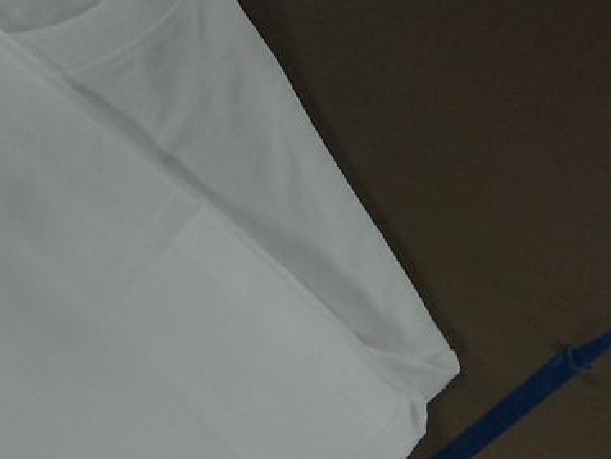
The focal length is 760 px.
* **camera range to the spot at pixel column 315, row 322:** 307 mm
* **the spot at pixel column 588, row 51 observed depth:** 267 mm
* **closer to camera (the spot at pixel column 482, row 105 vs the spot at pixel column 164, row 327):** the spot at pixel column 482, row 105
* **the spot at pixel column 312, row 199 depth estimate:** 302 mm
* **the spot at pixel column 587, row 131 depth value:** 273 mm
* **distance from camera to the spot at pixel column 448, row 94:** 282 mm
